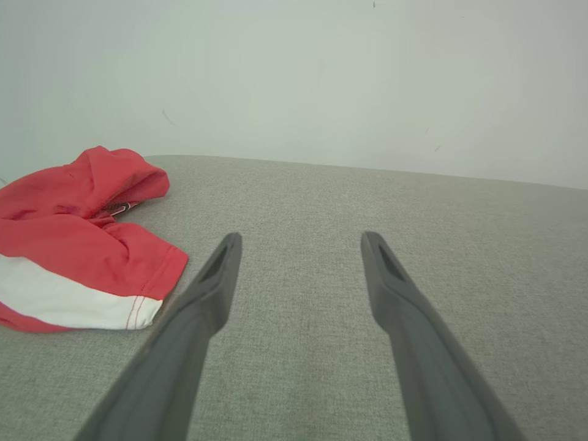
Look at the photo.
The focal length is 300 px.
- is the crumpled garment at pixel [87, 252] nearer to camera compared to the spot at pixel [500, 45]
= yes
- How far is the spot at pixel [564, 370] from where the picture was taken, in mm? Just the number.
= 189
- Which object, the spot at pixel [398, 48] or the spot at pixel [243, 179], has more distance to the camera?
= spot at pixel [398, 48]
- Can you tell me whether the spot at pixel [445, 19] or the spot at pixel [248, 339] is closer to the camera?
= spot at pixel [248, 339]
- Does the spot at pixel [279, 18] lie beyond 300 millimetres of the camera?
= yes
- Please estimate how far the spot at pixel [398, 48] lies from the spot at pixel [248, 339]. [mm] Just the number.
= 583
